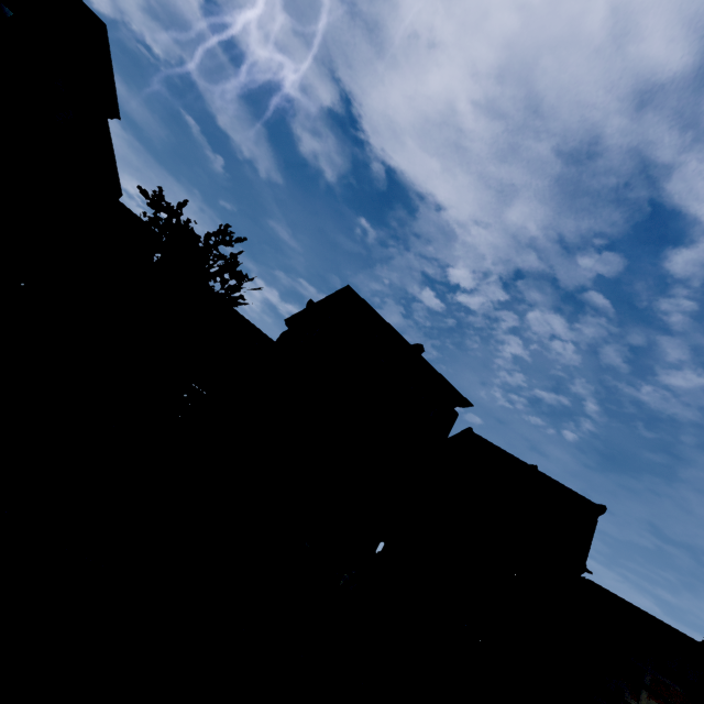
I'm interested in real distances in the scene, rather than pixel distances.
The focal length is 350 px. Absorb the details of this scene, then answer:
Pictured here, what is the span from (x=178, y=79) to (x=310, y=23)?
102 ft

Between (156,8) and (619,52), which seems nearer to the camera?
(156,8)

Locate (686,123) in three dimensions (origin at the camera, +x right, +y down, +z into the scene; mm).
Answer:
(75887, -51713, 79750)

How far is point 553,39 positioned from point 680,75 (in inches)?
1119

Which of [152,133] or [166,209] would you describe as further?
[152,133]

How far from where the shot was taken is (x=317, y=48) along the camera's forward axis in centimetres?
7856

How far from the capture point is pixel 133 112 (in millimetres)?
72188

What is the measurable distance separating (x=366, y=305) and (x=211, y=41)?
86754mm

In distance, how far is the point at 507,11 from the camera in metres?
78.0

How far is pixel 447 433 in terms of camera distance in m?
22.9

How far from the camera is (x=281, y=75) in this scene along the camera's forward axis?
7894 cm

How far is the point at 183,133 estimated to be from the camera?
7675cm

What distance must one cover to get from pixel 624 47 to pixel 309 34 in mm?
69633

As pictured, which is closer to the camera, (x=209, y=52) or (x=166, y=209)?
(x=166, y=209)

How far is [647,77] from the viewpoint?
7888 cm

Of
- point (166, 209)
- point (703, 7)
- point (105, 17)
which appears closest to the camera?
point (166, 209)

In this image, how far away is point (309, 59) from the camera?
79.0 m

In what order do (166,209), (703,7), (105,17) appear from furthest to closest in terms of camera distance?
(703,7) > (105,17) > (166,209)

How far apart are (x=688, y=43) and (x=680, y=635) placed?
112 metres

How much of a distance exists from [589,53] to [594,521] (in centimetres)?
10317

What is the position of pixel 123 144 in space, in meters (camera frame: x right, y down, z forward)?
(-47.21, -42.89, 72.81)

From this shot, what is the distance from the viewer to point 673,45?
76.0 meters

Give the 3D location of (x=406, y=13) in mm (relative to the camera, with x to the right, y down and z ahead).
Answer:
(12066, -74953, 78000)
